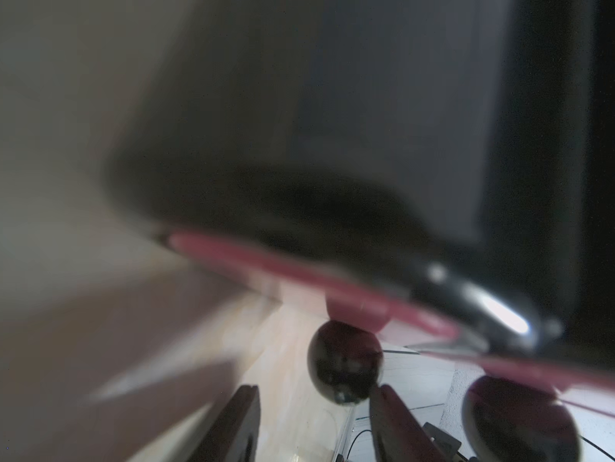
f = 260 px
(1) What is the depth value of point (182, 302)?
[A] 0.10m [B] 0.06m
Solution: B
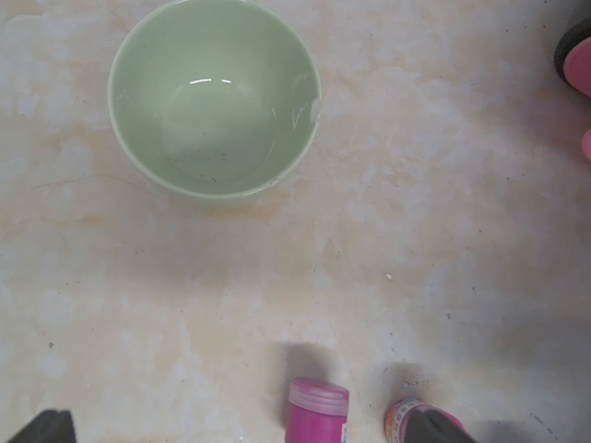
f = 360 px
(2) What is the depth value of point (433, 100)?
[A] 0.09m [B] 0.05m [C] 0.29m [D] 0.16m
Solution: C
